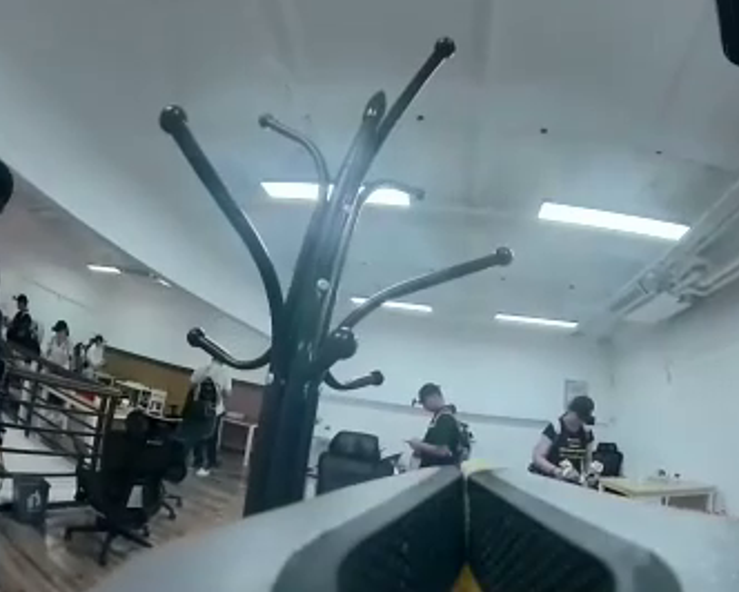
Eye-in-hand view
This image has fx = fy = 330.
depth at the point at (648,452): 3.16 m
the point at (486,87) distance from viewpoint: 2.15 m
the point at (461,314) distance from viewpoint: 5.29 m
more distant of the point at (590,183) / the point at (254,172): the point at (254,172)
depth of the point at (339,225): 0.38 m
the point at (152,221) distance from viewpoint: 2.94 m
